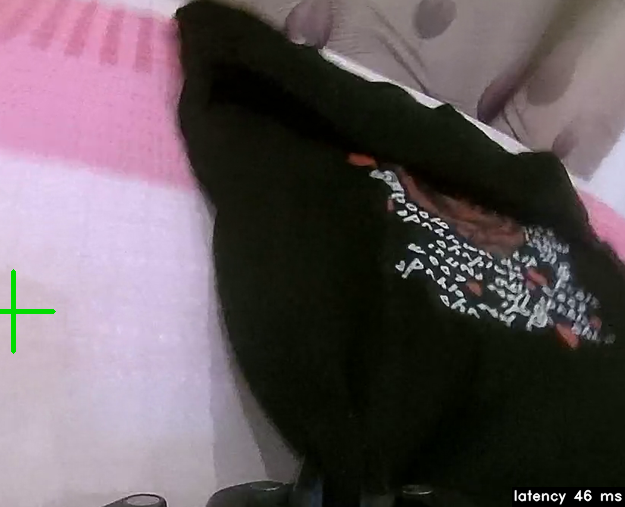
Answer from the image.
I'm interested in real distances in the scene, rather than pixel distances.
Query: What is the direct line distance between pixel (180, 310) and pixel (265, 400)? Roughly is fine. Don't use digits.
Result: five centimetres
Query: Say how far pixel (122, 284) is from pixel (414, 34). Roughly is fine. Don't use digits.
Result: fifty-seven centimetres
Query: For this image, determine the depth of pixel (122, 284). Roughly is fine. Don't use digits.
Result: twenty-one centimetres
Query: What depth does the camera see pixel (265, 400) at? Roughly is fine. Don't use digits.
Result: eighteen centimetres
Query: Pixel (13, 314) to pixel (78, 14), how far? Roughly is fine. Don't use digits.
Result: thirty-three centimetres
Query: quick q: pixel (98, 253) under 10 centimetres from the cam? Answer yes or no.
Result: no
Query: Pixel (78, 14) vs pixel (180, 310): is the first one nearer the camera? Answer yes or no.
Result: no
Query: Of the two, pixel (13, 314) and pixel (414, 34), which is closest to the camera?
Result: pixel (13, 314)
